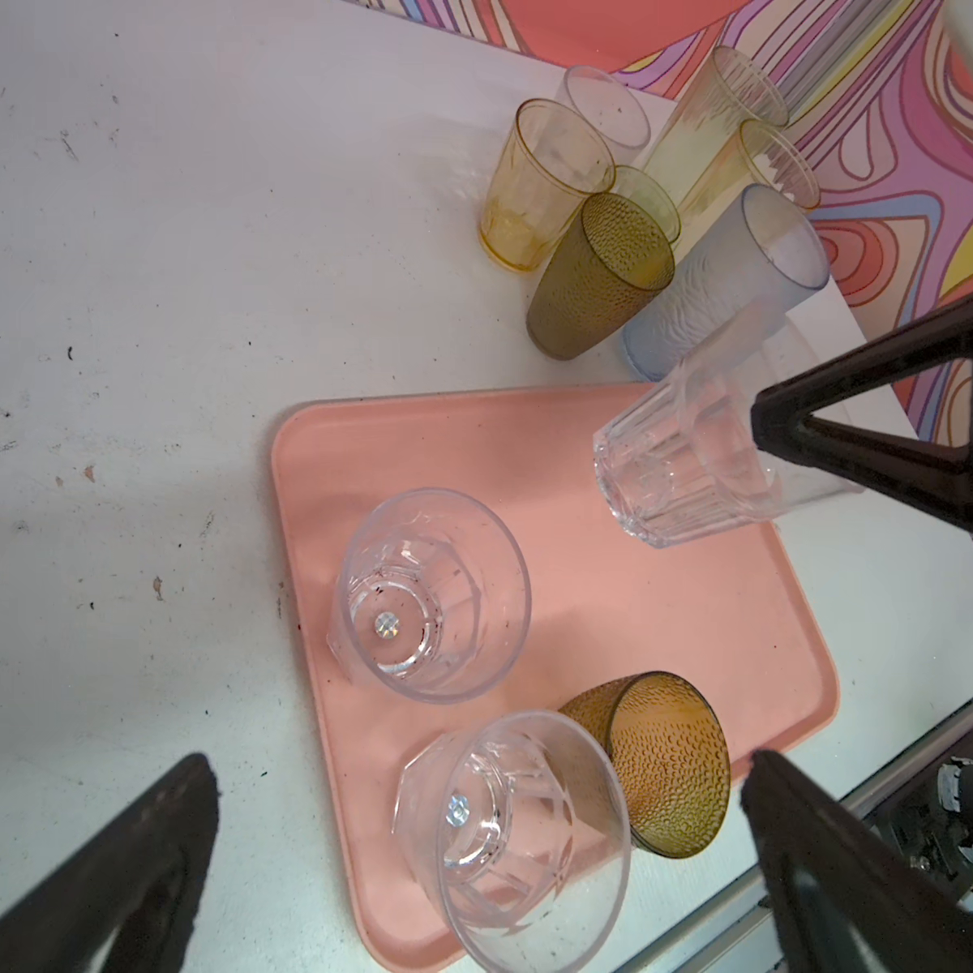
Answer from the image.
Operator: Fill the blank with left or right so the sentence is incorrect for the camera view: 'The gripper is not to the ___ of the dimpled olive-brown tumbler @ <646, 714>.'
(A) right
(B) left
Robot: (B) left
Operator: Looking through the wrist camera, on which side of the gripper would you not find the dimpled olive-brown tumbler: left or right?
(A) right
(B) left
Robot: (B) left
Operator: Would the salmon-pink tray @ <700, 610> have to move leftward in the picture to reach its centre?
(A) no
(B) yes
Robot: (B) yes
